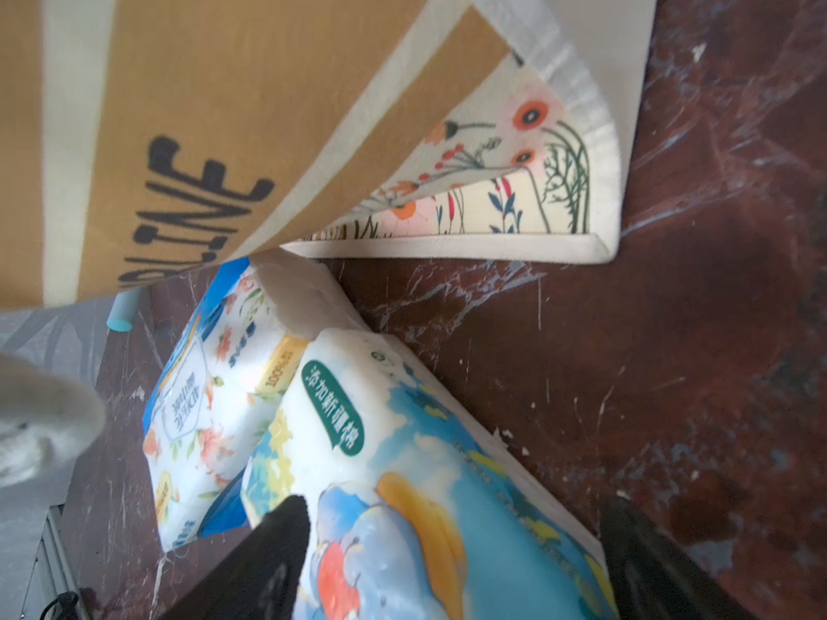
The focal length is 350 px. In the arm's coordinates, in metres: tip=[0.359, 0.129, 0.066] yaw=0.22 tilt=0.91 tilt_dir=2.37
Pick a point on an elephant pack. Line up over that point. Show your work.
Elephant pack: pixel (423, 483)
Where the gripper would land: (453, 510)
Offset right in the image ≈ -0.009 m
Offset up in the image ≈ 0.005 m
Image right, in the arm's axes = (cos(yaw), sin(yaw)) = (cos(0.22), sin(0.22)) = (0.976, 0.218)
Image up, in the arm's axes = (-sin(yaw), cos(yaw)) = (-0.218, 0.976)
Move = offset right · image right + offset up · image up = -0.009 · (0.976, 0.218) + 0.005 · (-0.218, 0.976) = (-0.010, 0.003) m
Target = tip + move = (0.359, 0.129) + (-0.010, 0.003) = (0.349, 0.132) m
Distance to move = √((-0.010)² + 0.003²) = 0.010 m
Lined up before moving (within 0.02 m)? 0.010 < 0.02, so yes
